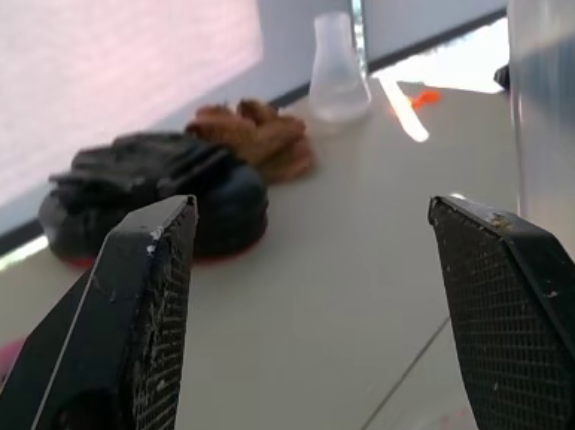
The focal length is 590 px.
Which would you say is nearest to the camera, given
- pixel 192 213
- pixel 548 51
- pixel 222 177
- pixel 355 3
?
pixel 192 213

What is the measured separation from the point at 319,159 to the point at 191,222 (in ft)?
2.130

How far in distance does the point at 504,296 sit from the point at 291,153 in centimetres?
64.9

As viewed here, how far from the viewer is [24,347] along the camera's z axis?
2.58 inches

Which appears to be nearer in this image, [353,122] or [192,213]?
[192,213]

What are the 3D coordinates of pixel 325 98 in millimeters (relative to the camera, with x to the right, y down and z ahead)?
(54, -166, 828)

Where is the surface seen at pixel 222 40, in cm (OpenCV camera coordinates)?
(-11.1, -30.0, 98.7)

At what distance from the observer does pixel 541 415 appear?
7.1 cm

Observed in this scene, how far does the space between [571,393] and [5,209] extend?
859 millimetres

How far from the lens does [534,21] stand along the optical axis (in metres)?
0.164

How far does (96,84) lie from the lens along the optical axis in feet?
2.796

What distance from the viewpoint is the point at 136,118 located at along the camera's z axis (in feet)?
3.027

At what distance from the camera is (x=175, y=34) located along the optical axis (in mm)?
920

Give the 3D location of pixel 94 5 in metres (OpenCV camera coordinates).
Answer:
(-0.274, -0.299, 0.803)

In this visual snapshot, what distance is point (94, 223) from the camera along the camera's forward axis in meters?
0.571

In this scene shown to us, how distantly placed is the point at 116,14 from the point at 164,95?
6.24 inches

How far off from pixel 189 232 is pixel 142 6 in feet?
2.794

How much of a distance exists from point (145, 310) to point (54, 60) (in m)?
0.818

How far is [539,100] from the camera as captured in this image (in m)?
0.173

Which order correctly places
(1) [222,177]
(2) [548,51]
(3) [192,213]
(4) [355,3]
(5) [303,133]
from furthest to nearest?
1. (4) [355,3]
2. (5) [303,133]
3. (1) [222,177]
4. (2) [548,51]
5. (3) [192,213]

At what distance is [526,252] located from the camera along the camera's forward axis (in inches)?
3.03

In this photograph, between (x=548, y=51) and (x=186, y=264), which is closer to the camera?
(x=186, y=264)

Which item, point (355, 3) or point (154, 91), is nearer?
point (154, 91)
